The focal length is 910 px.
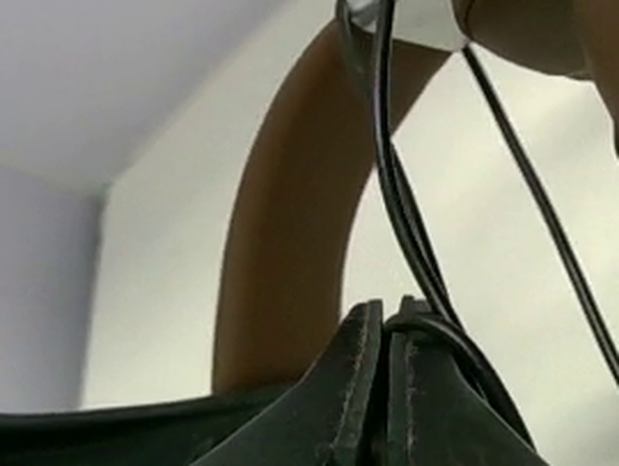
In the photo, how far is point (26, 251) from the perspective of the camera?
0.803 meters

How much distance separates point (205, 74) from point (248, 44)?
0.170ft

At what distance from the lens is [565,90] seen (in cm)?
37.3

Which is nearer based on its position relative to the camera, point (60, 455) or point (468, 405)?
point (468, 405)

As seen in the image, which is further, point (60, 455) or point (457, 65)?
point (457, 65)

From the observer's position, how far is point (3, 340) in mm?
756

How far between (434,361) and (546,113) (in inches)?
11.16

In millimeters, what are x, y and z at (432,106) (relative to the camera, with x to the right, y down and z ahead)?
(62, -63, 447)

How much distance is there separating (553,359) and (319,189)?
164 millimetres

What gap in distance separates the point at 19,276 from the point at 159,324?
0.218 m

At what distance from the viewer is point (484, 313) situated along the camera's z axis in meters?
0.369

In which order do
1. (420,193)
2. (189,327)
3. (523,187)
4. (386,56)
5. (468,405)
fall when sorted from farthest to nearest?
(189,327) → (420,193) → (523,187) → (386,56) → (468,405)

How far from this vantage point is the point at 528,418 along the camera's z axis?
0.331 meters

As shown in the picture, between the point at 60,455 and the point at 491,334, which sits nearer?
the point at 60,455

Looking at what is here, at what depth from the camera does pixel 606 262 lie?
0.324m

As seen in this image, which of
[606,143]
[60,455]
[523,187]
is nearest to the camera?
[60,455]

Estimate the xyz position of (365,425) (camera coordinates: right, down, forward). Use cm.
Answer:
(0.6, 2.0, 9.5)

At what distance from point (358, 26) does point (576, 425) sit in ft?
0.640

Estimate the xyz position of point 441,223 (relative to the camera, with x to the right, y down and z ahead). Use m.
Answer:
(0.061, -0.004, 0.412)

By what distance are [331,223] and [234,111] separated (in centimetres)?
44.2

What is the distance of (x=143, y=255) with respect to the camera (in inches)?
27.05

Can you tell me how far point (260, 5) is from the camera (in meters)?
0.643

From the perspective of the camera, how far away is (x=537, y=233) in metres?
0.358
